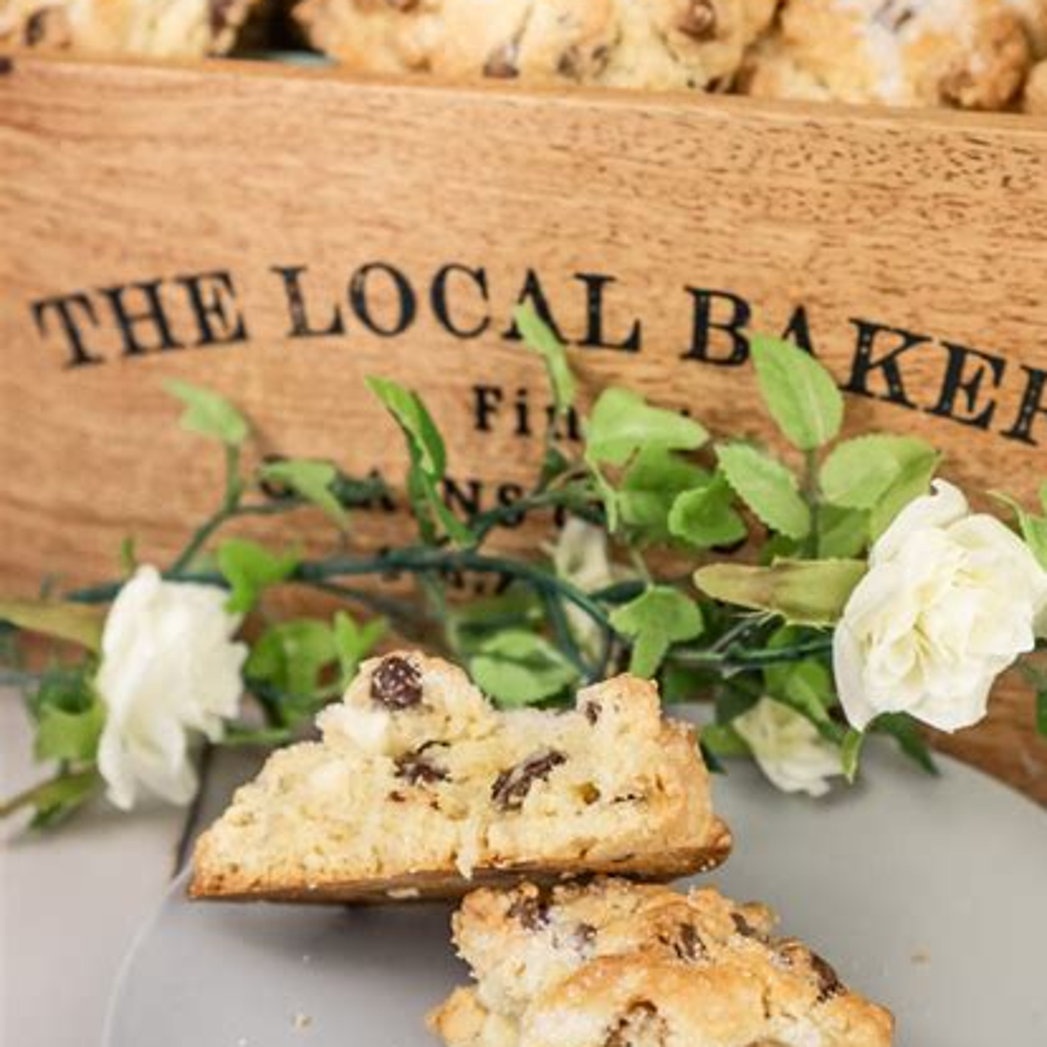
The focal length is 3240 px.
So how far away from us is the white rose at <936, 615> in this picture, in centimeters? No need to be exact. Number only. 59
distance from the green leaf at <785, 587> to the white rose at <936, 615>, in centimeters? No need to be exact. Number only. 4
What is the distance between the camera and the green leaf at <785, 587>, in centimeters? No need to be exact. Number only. 61
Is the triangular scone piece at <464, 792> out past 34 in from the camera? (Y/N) N
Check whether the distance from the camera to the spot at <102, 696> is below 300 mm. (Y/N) N
